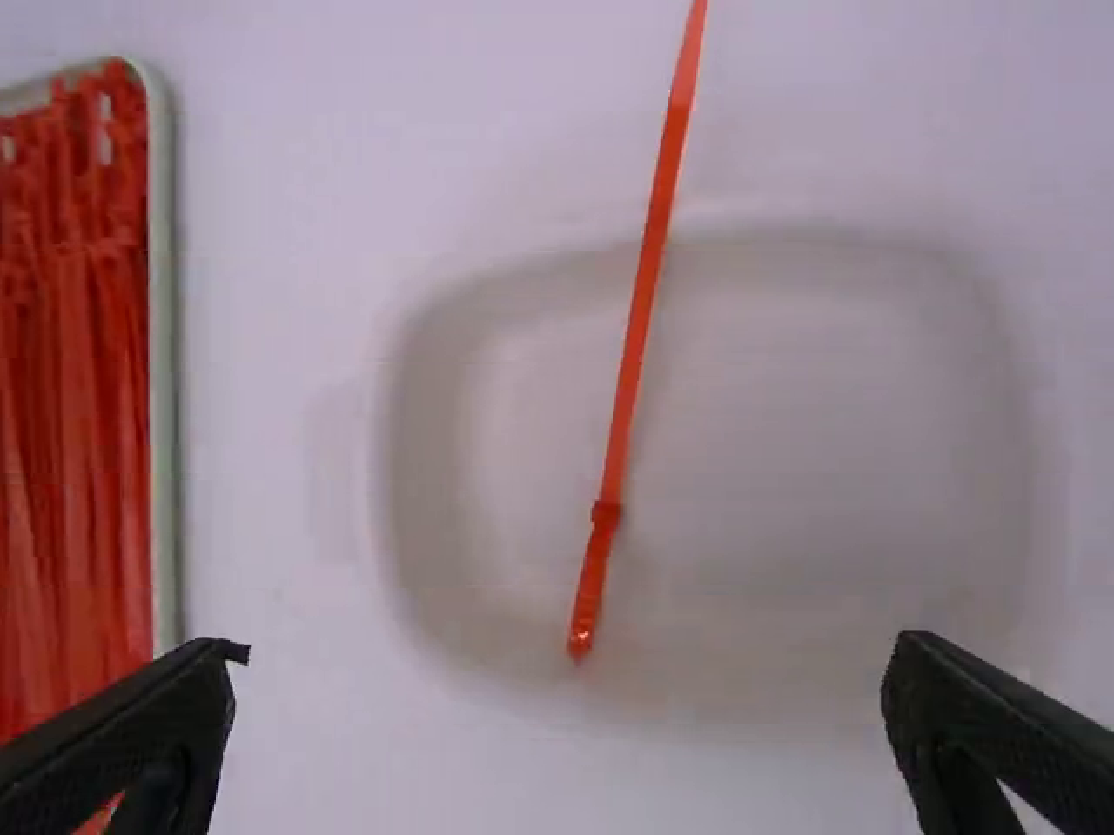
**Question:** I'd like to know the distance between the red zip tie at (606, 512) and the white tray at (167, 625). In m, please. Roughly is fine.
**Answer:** 0.20 m

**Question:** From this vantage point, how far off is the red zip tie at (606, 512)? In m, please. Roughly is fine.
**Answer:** 0.23 m

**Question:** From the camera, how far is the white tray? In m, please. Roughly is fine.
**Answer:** 0.29 m

